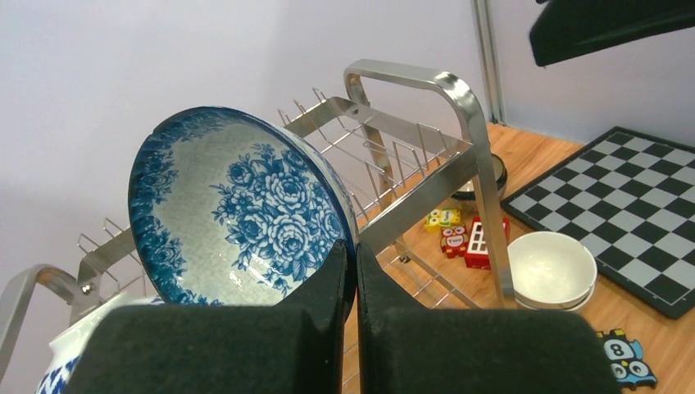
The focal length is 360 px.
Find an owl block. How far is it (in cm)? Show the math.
Location: (455, 237)
Edge pixels: (453, 227), (453, 258)
Size in pixels = 258 - 227 = 31 px
True size ≈ 6.2 cm
Distance = focal length × true size / size in pixels = 360 × 6.2 / 31 = 72.0 cm
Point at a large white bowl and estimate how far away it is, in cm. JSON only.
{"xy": [551, 260], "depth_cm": 52.5}
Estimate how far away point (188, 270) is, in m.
0.189
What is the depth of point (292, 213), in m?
0.184
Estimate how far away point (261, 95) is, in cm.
62.0
